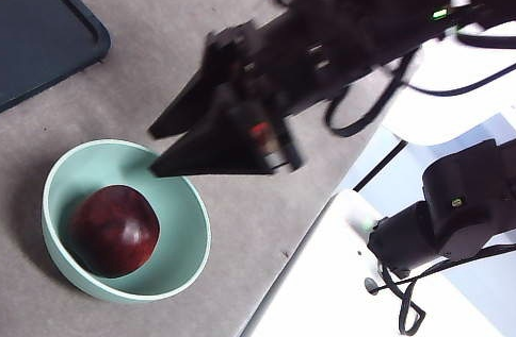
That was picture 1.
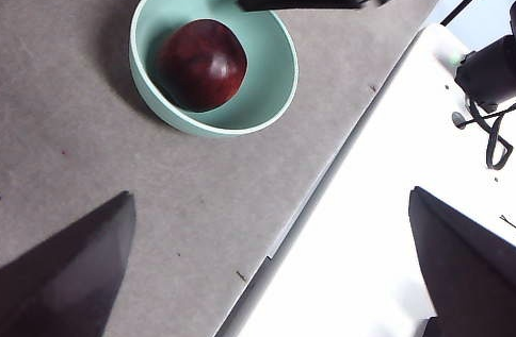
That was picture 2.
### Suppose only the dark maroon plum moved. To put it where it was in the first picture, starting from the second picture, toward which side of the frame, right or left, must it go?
Left.

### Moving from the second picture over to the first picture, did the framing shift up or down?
Up.

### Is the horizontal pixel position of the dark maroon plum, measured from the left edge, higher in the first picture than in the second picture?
No.

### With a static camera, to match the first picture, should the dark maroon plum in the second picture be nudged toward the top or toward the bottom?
Toward the bottom.

